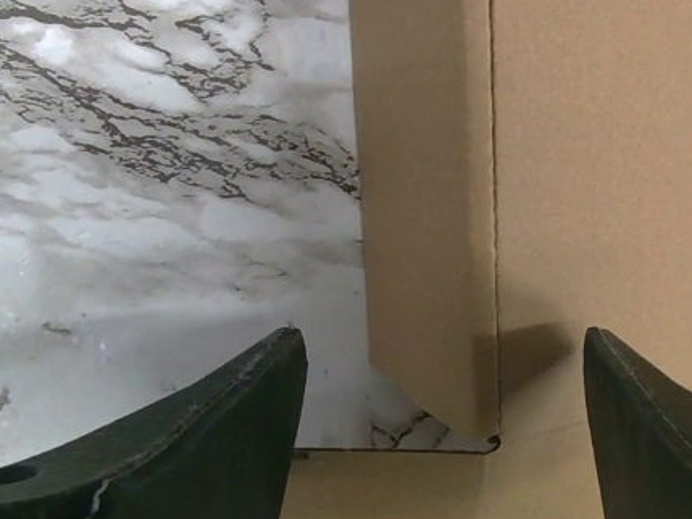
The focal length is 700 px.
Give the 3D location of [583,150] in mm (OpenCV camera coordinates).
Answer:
(49, -23, 139)

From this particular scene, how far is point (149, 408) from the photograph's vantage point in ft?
0.347

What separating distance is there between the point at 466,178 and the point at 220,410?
0.063 meters

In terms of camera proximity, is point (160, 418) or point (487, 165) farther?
point (487, 165)

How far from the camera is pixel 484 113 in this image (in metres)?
0.131

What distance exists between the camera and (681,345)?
16.1cm

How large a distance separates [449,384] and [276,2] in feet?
0.332

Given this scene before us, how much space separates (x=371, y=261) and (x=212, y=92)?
0.188 ft

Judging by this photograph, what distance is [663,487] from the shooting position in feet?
0.267

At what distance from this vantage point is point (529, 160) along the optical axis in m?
0.136

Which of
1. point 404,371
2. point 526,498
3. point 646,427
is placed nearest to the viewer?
point 646,427

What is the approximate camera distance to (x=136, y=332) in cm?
17.9

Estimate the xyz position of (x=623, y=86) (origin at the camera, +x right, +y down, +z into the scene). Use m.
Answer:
(0.059, -0.037, 0.140)

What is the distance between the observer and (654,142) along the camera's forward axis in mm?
145

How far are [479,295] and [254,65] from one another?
82 mm

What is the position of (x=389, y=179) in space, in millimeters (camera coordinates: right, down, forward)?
(11, -19, 169)

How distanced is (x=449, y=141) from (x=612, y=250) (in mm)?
44

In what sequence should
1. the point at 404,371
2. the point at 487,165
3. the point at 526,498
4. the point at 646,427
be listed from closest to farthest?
the point at 646,427, the point at 487,165, the point at 526,498, the point at 404,371

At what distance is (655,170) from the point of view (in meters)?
0.147

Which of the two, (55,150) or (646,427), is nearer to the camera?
(646,427)

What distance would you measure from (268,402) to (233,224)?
0.224 ft

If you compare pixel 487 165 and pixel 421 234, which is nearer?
pixel 487 165

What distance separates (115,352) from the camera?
17.8cm
